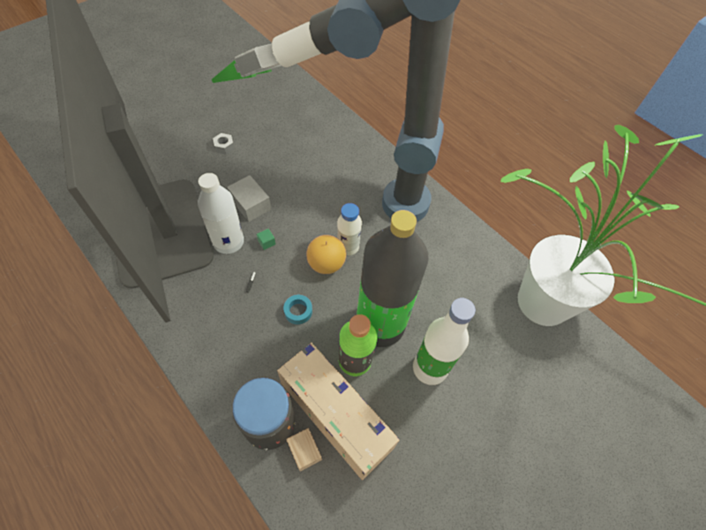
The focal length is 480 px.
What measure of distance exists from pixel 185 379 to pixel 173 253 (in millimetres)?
242

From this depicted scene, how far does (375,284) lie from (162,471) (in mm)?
1117

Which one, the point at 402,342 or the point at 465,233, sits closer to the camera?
the point at 402,342

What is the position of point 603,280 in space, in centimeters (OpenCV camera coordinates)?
(40.3, 2.5, 76.7)

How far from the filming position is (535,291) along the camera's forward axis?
78.2 cm

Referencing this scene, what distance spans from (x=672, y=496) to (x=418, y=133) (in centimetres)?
68.0

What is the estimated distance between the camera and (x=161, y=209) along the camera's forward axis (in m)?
0.837

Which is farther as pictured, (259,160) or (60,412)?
(60,412)

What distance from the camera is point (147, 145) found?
1.036 metres

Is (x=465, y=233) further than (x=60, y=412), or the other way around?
(x=60, y=412)

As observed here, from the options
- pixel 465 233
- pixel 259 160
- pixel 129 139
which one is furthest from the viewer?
pixel 259 160

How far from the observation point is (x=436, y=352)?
67.9cm

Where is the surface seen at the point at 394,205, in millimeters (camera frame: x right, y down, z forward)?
(81, -117, 936)

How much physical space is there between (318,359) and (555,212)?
5.075ft

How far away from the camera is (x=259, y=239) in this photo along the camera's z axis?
2.937ft

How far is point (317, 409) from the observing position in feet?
2.277

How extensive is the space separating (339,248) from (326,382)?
9.74 inches

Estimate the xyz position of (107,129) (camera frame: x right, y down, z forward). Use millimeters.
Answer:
(-349, -192, 675)

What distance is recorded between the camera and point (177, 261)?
88.1 cm

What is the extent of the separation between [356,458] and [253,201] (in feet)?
1.671

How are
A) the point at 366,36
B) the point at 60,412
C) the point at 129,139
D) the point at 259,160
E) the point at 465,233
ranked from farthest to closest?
the point at 60,412, the point at 259,160, the point at 465,233, the point at 129,139, the point at 366,36

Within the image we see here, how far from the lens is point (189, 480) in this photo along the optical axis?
54.67 inches

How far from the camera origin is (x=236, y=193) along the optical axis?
930 millimetres
